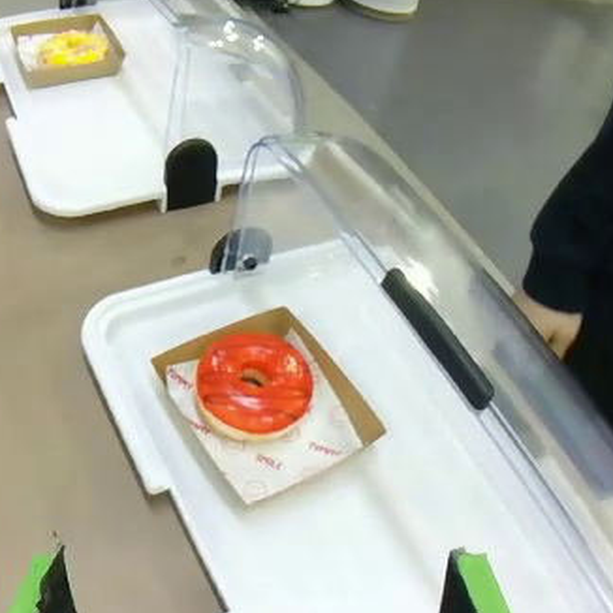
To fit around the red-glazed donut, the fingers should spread 89mm.
